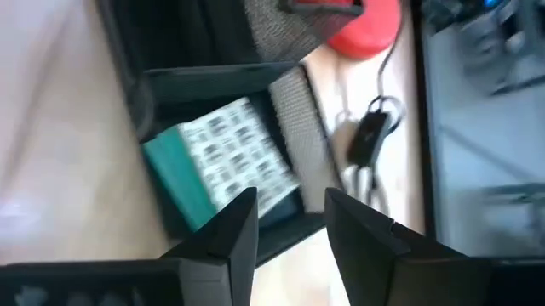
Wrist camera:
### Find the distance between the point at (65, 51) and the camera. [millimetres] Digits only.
151

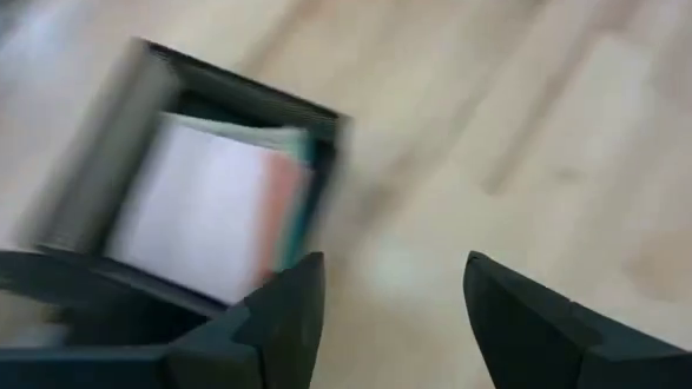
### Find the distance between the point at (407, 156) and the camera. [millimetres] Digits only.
227

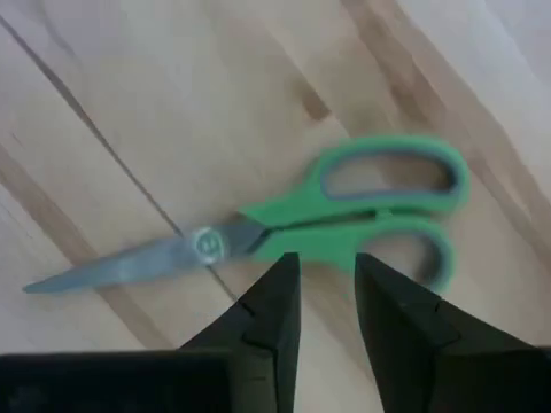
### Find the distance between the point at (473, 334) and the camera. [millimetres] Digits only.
60

